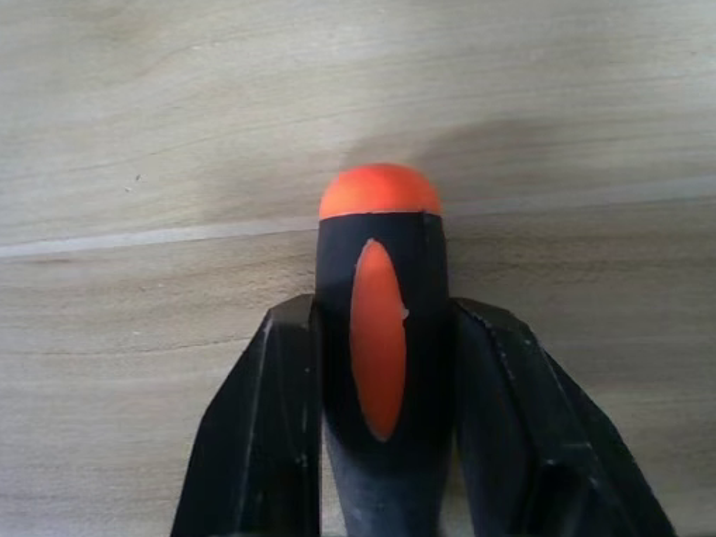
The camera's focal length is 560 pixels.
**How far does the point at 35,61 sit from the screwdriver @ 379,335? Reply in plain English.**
Straight-line distance, the screwdriver @ 379,335 to the point at 35,61: 4.5 inches.

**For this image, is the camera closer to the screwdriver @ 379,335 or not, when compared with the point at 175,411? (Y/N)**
Y

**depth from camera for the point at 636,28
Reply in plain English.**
The distance between the camera and the point at 636,28 comes out to 4.4 inches.

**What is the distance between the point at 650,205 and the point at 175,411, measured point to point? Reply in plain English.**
A string stretched from the point at 650,205 to the point at 175,411 would measure 4.1 inches.

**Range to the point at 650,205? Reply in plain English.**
In camera coordinates, the point at 650,205 has a depth of 4.2 inches.

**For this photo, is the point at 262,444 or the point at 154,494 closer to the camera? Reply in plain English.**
Measured from the camera, the closer of the point at 262,444 and the point at 154,494 is the point at 262,444.

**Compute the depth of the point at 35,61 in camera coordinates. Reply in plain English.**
Along the camera's viewing axis, the point at 35,61 is 5.3 inches out.

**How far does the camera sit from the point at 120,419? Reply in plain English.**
The point at 120,419 is at a depth of 4.7 inches.

